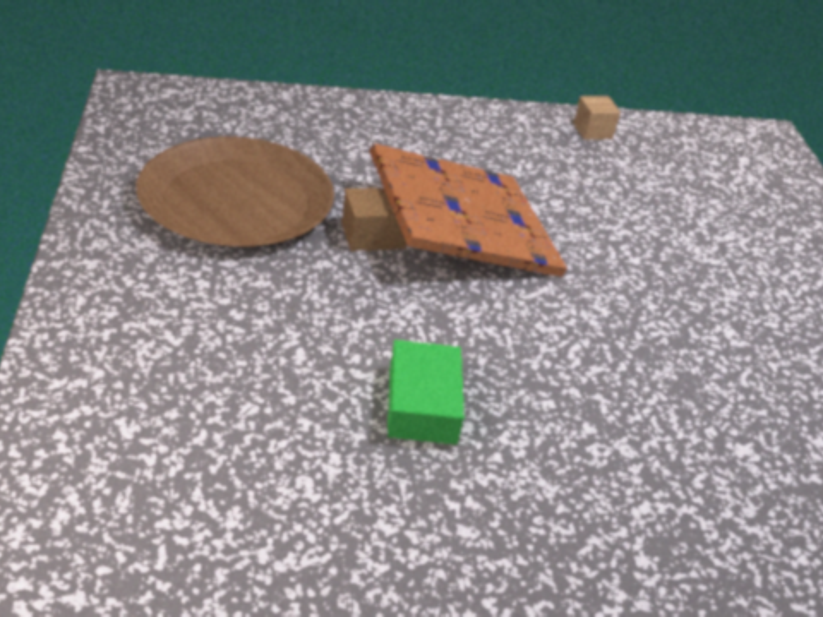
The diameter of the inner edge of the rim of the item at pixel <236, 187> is 18.0 cm.
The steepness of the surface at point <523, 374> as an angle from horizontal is 0°.
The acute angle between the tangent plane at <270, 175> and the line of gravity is 89°.
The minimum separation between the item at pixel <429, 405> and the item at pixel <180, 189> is 16.5 cm.
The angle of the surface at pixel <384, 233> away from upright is 0°.
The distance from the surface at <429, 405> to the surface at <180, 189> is 36.8 cm.
